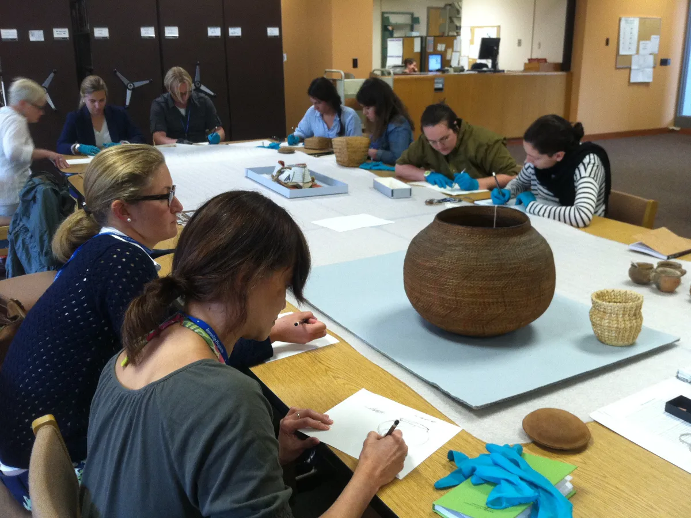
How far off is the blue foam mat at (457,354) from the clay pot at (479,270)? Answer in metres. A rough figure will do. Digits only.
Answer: 0.20
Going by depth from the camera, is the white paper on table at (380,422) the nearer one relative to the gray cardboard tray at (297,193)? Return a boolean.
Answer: True
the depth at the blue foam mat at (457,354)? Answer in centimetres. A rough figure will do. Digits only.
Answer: 200
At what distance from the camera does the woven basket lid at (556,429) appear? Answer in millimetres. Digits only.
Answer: 1709
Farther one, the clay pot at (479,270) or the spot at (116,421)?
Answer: clay pot at (479,270)
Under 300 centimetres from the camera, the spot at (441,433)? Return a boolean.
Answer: True
